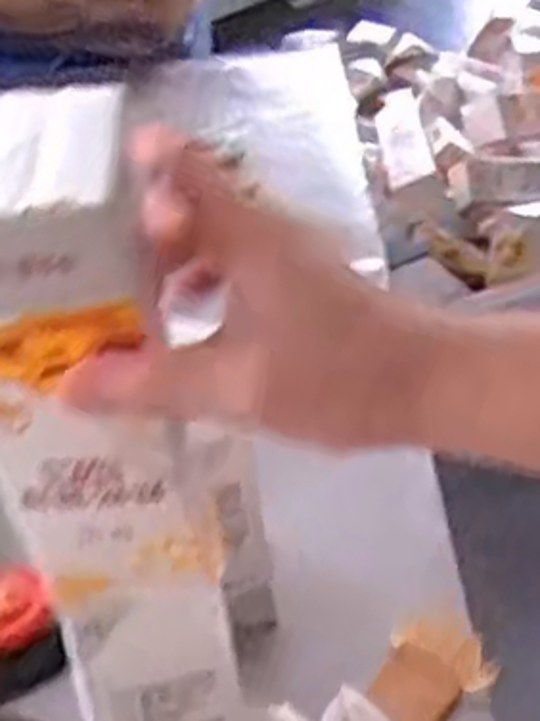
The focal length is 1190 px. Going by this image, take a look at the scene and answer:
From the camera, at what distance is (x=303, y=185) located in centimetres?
121.1

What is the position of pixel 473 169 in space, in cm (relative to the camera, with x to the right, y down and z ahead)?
(33.2, -31.0, 190.5)

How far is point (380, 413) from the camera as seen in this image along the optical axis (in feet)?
1.388

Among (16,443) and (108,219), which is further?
(16,443)

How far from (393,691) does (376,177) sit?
127.6 centimetres

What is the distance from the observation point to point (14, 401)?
17.24 inches

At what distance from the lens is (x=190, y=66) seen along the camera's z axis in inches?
54.90

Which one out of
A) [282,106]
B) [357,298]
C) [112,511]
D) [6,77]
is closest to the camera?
[357,298]

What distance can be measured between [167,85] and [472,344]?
1.036 meters

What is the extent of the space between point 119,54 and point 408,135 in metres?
0.712

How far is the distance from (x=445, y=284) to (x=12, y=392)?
1.509 meters

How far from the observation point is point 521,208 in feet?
6.360

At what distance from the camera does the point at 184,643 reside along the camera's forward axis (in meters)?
0.554

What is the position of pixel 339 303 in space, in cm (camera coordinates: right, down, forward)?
(2.6, -2.1, 43.3)

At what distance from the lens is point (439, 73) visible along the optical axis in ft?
7.272

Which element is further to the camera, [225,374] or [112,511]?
[112,511]

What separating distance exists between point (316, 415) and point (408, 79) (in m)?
1.908

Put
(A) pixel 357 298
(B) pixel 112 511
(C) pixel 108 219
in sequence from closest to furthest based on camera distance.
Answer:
(C) pixel 108 219 → (A) pixel 357 298 → (B) pixel 112 511

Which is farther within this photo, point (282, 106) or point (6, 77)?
point (6, 77)

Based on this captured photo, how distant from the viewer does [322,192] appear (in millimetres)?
1217

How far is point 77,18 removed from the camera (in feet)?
4.492

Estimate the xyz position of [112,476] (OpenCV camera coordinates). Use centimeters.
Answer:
(-6.0, 4.4, 46.8)

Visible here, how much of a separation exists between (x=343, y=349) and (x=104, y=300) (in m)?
0.086
